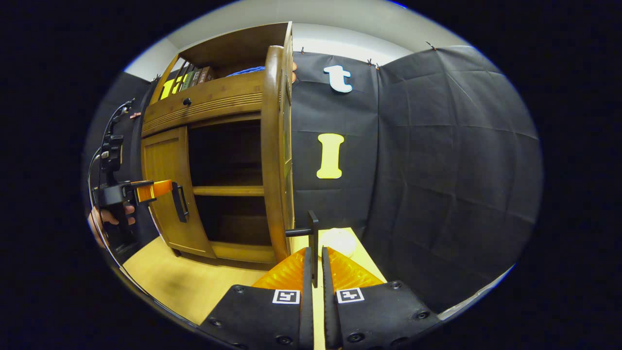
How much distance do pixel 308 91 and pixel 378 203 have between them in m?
0.955

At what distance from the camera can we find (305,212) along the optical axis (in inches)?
39.44

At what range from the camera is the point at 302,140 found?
35.53 inches

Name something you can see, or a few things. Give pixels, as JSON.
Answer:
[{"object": "table", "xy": [170, 282]}]

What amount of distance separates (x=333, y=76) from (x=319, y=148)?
1.970 feet

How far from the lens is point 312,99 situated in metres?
0.861

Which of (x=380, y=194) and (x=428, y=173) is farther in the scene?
(x=380, y=194)

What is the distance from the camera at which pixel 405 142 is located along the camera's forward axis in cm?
75.6

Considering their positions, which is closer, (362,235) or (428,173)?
(428,173)

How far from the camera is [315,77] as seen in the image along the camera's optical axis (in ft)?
2.742

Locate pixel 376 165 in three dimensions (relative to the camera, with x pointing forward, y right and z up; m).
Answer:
(1.006, 0.444, 0.104)

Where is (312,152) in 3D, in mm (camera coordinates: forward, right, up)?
(925, 1, 181)

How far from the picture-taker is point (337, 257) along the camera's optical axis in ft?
0.354

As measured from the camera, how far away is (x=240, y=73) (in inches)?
14.83

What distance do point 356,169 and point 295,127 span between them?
49.1 cm

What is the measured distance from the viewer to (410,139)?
71.6 cm

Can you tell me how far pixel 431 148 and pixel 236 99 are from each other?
2.704 ft

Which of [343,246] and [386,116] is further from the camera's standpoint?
[386,116]
